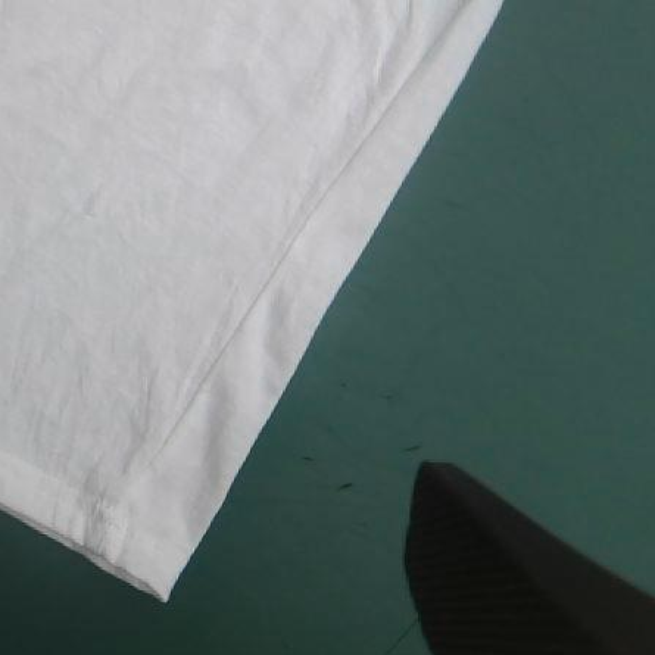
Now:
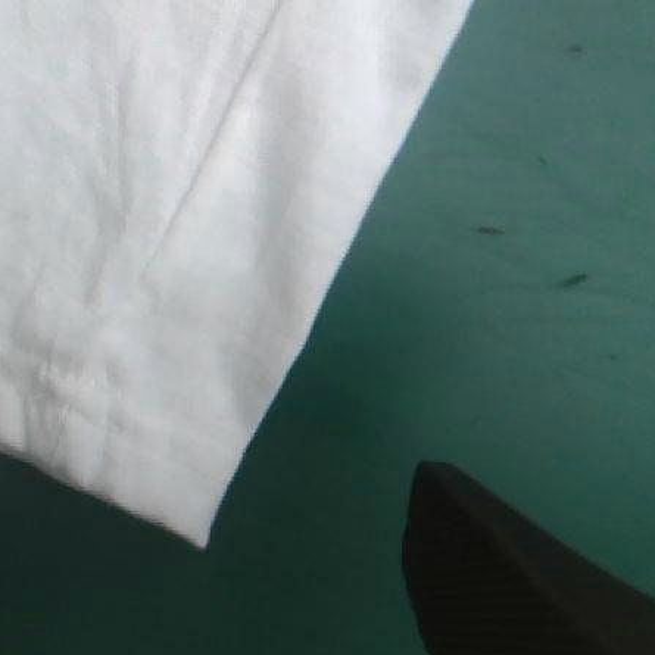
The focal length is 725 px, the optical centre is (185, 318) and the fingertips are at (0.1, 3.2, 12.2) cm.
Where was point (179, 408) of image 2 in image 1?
[161, 530]
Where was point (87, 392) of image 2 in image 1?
[118, 516]
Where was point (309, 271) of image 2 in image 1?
[227, 468]
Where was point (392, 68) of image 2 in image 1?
[266, 384]
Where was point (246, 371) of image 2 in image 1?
[194, 516]
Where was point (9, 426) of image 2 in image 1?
[77, 531]
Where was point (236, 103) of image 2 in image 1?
[199, 391]
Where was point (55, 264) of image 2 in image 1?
[109, 454]
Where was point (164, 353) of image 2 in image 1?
[155, 502]
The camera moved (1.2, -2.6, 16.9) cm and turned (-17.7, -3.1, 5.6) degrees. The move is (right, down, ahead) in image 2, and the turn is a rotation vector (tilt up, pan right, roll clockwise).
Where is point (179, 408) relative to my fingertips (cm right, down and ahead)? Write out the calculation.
In image 1: (161, 530)
Lens distortion: small
Corrected for the turn = (161, 530) rotated by (17.7, 3.1, -5.6) degrees = (210, 300)
Disparity in y = 300 - 408 = -108 px
Pixels from centre = 300 - 318 = -18 px
Depth = (focal length · move down - pixels from centre · move ahead) / disparity = (725 · (-2.6) - (-18) · 16.9) / (-108) = (-1885 - (-304.2)) / (-108) = -1580.8 / (-108) = 14.6 cm
Right of the camera = (x - centre x) · depth / focal length = (179 - 185) · 14.6 / 725 = -0.1 cm
Down from the camera = (y - centre y) · depth / focal length = (408 - 318) · 14.6 / 725 = 1.8 cm
Offset = (right, down, depth) - fingertips = (-0.1, 1.8, 14.6) - (0.1, 3.2, 12.2) = (-0.2, -1.4, 2.4) cm
Between the fingers? no
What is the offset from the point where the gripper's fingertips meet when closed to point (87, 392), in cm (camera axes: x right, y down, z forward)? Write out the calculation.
In image 1: (118, 516)
Lens distortion: small
Corrected for the turn = (118, 516) rotated by (17.7, 3.1, -5.6) degrees = (167, 291)
Disparity in y = 291 - 392 = -101 px
Pixels from centre = 291 - 318 = -27 px
Depth = (focal length · move down - pixels from centre · move ahead) / disparity = (725 · (-2.6) - (-27) · 16.9) / (-101) = (-1885 - (-456.3)) / (-101) = -1428.7 / (-101) = 14.1 cm
Right of the camera = (x - centre x) · depth / focal length = (87 - 185) · 14.1 / 725 = -1.9 cm
Down from the camera = (y - centre y) · depth / focal length = (392 - 318) · 14.1 / 725 = 1.4 cm
Offset = (right, down, depth) - fingertips = (-1.9, 1.4, 14.1) - (0.1, 3.2, 12.2) = (-2.0, -1.8, 1.9) cm
Between the fingers? no
